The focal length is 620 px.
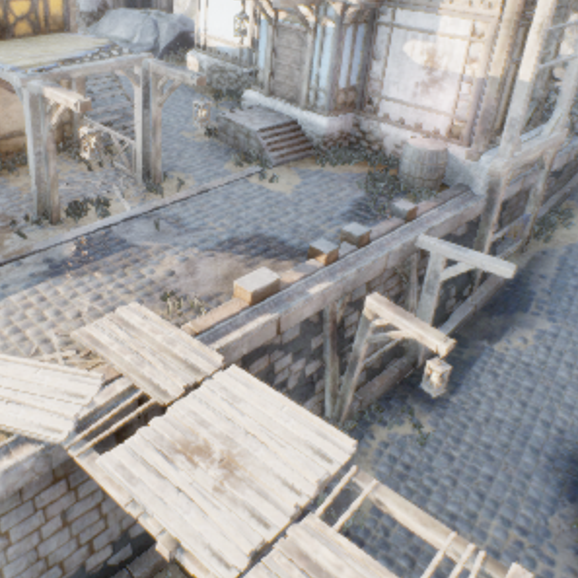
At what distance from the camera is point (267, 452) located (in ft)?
25.9

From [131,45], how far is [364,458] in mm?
18768

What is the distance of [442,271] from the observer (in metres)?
13.3

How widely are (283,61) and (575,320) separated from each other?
9.65 metres

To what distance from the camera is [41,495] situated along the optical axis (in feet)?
26.8

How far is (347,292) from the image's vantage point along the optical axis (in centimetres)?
1204

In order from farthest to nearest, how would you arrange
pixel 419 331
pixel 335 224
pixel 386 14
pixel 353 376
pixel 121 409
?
pixel 386 14 > pixel 335 224 > pixel 353 376 > pixel 419 331 > pixel 121 409

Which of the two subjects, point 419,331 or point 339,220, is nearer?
point 419,331

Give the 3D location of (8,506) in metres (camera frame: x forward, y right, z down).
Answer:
(7.82, -3.57, 2.73)

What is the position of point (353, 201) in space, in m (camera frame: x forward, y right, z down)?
(14.54, 1.36, -2.07)

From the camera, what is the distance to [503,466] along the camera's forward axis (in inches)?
520

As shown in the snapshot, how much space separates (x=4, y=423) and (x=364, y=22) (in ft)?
42.1

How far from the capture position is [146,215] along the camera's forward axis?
12981 millimetres

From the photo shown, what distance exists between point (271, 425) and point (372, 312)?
3.72 meters

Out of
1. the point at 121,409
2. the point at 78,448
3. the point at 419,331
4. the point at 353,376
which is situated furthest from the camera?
the point at 353,376

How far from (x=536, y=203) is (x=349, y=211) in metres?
6.14

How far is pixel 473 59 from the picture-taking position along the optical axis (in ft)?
47.2

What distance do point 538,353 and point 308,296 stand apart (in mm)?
7176

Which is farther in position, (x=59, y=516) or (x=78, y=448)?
(x=59, y=516)

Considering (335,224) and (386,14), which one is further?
(386,14)

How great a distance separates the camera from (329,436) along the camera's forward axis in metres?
8.28

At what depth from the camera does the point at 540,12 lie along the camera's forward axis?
1300 centimetres

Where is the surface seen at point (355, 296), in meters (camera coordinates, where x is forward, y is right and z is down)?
(12.70, 1.17, 0.06)
